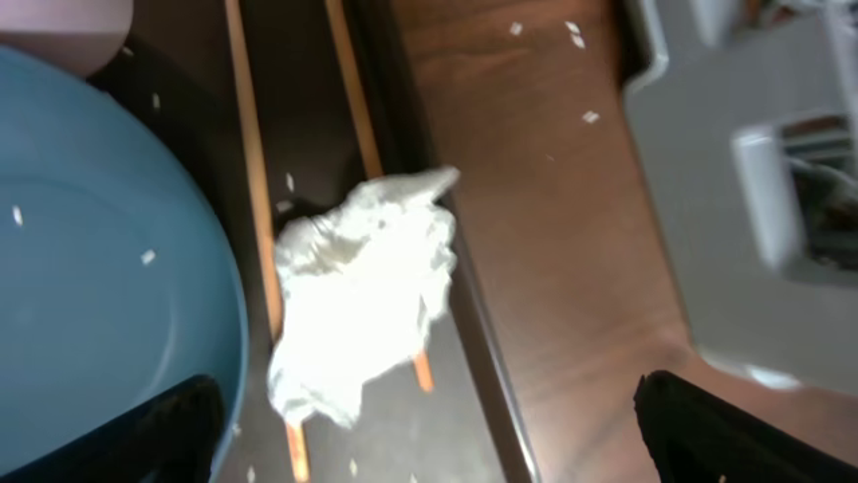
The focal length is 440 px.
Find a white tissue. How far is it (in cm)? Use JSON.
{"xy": [365, 259], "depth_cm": 18.2}
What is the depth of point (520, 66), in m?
0.21
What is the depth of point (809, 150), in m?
0.21
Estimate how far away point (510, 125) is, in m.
0.22
